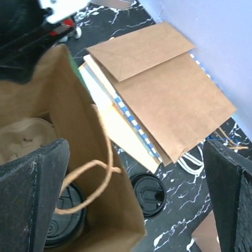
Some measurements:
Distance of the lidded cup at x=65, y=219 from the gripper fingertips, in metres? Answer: 0.232 metres
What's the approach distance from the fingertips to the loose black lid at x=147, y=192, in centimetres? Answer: 11.7 centimetres
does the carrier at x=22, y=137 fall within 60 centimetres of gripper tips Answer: yes
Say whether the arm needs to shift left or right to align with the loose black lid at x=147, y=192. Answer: right
